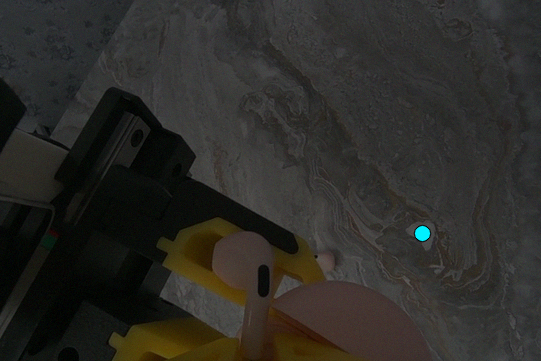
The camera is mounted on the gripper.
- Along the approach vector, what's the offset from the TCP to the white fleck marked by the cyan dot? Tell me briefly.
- Estimated 16.0 centimetres.
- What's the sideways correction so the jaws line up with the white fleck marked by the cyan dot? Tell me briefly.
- Just about 12.5 centimetres right.
